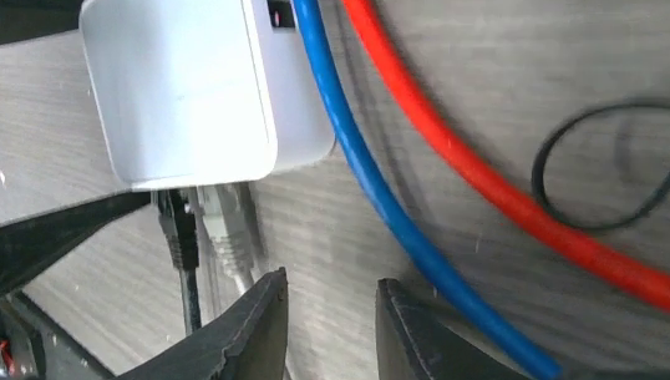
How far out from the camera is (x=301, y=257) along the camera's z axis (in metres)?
0.176

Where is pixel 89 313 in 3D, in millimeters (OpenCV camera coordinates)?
(-157, 79, 339)

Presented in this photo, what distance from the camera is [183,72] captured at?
160 millimetres

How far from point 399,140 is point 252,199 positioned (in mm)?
69

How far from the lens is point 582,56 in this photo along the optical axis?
10.4cm

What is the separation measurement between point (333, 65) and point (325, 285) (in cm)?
7.0

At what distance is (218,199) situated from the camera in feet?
0.584

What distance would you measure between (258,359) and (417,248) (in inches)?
1.89

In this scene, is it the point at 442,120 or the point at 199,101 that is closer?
the point at 442,120

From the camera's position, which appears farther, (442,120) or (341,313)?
(341,313)

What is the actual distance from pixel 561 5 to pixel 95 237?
0.271 meters

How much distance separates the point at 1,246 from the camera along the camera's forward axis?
0.160 meters

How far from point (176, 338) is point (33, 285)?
0.230 m

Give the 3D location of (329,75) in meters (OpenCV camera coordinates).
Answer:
(-0.001, -0.029, 0.137)

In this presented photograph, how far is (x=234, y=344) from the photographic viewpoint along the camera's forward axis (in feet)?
0.302

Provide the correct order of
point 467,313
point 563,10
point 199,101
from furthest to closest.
point 199,101 → point 467,313 → point 563,10

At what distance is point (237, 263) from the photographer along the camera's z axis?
182mm

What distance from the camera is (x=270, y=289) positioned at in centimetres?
12.8

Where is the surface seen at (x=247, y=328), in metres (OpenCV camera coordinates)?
(-0.017, 0.026, 0.101)

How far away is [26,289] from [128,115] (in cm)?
32.5

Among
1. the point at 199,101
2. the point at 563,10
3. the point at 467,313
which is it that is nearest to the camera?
the point at 563,10

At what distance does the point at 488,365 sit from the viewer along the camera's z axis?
8.2 cm

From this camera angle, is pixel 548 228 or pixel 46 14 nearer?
pixel 548 228
